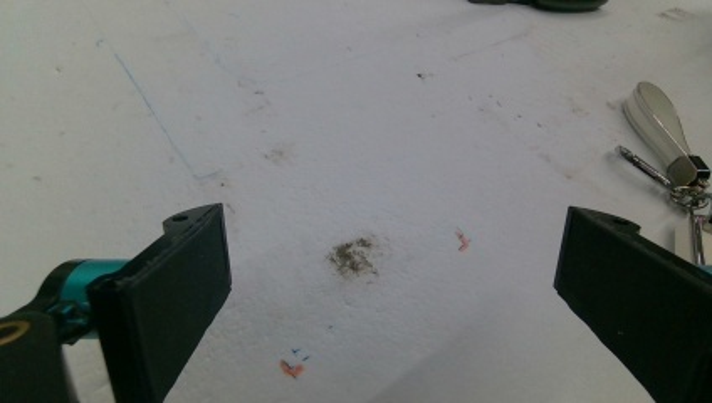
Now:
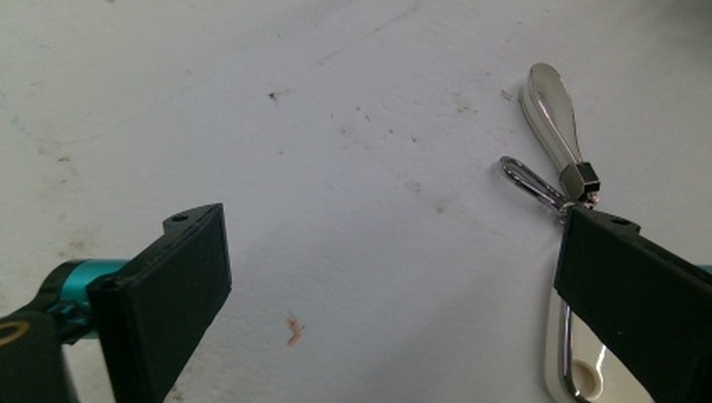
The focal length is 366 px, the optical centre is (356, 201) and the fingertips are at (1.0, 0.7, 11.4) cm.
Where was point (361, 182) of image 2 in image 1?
[501, 147]
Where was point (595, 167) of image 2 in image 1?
[704, 159]
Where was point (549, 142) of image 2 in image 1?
[656, 141]
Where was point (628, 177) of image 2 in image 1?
out of view
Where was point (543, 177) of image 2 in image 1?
[653, 166]
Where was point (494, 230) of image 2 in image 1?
[616, 198]
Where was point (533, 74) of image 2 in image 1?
[640, 90]
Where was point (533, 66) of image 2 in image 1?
[635, 85]
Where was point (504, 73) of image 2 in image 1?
[607, 89]
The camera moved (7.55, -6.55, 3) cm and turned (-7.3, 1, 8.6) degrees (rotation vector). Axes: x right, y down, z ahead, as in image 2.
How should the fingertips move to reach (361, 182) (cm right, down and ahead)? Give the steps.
In image 1: (501, 147)
Lens distortion: small
With the camera's turn undone = (501, 147) rotated by (7.3, -1, -8.6) degrees = (485, 77)
Parallax in x = 485 - 361 = 124 px
Pixels from centre = 485 - 356 = 129 px
Depth = (focal length * move right - pixels from centre * move ahead) / parallax = (366 * 7.55 - 129 * 3) / 124 = (2763.3 - 387) / 124 = 2376.3 / 124 = 19.2 cm
Right of the camera = (x - centre x) * depth / focal length = (361 - 356) * 19.2 / 366 = 0.3 cm
Down from the camera = (y - centre y) * depth / focal length = (182 - 201) * 19.2 / 366 = -1.0 cm
From the fingertips = (right, down, depth) - fingertips = (0.3, -1.0, 19.2) - (1.0, 0.7, 11.4) = (-0.7, -1.7, 7.8) cm
Between the fingers? no
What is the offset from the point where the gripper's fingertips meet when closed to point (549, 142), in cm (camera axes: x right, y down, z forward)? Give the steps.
In image 1: (656, 141)
Lens distortion: small
With the camera's turn undone = (656, 141) rotated by (7.3, -1, -8.6) degrees = (640, 48)
Parallax in y = 48 - 142 = -94 px
Pixels from centre = 48 - 201 = -153 px
Depth = (focal length * move down - pixels from centre * move ahead) / parallax = (366 * (-6.55) - (-153) * 3) / (-94) = (-2397.3 - (-459)) / (-94) = -1938.3 / (-94) = 20.6 cm
Right of the camera ≈ 11.0 cm
Down from the camera ≈ -3.4 cm
From the fingertips = (right, down, depth) - fingertips = (11.0, -3.4, 20.6) - (1.0, 0.7, 11.4) = (10.0, -4.1, 9.2) cm
Between the fingers? no
